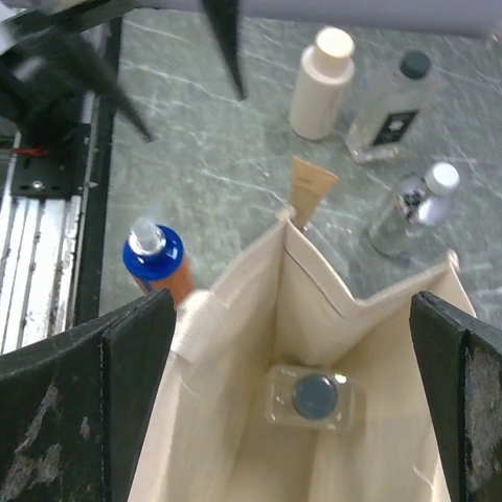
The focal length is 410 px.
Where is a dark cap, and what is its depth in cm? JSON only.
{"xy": [415, 65], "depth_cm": 47.4}
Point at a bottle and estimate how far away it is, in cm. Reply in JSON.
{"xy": [326, 65], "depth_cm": 50.5}
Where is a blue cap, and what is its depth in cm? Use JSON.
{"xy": [315, 391], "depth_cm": 32.0}
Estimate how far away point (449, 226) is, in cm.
61.7
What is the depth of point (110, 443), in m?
0.10
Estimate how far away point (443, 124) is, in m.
0.69
